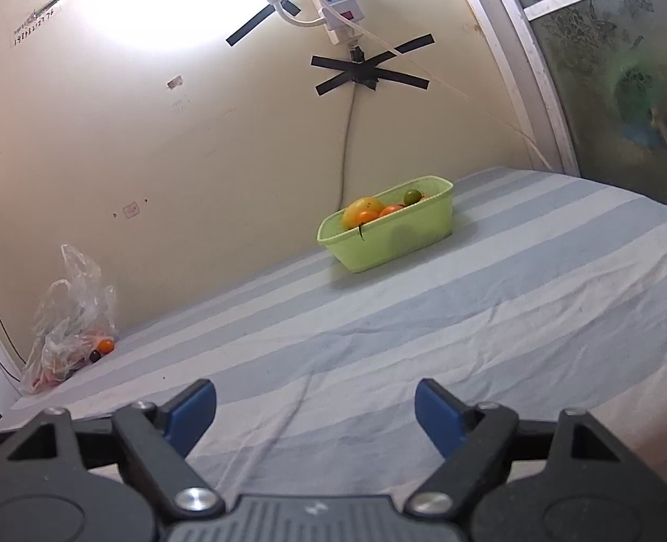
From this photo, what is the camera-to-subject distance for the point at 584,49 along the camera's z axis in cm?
46.1

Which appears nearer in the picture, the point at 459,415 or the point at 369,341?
the point at 459,415

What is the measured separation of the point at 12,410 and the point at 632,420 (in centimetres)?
97.1

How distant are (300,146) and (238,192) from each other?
146mm

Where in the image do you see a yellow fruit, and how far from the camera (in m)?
(359, 208), 0.544 m

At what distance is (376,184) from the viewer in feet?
2.414

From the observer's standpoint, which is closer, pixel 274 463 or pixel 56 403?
pixel 274 463

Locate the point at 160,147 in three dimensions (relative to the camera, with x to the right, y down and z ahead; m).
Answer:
(-0.332, -0.244, 0.694)

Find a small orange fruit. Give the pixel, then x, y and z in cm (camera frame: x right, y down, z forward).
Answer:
(106,344), at (-45.6, 14.2, 69.7)

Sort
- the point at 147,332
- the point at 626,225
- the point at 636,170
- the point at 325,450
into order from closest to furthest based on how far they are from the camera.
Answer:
1. the point at 325,450
2. the point at 626,225
3. the point at 636,170
4. the point at 147,332

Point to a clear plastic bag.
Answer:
(69,317)

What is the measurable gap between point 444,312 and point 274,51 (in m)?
0.579

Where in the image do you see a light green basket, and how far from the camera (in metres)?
[397, 245], 0.467 metres

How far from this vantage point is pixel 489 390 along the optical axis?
233 mm

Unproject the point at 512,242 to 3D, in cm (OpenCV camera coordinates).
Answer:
(18.4, -3.1, 38.0)

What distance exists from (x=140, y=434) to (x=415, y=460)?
0.590ft

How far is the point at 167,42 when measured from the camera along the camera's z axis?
628 mm

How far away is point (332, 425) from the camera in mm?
264

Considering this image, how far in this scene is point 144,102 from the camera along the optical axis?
663mm

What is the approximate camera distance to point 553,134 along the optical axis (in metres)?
0.662

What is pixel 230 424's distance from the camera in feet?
1.013
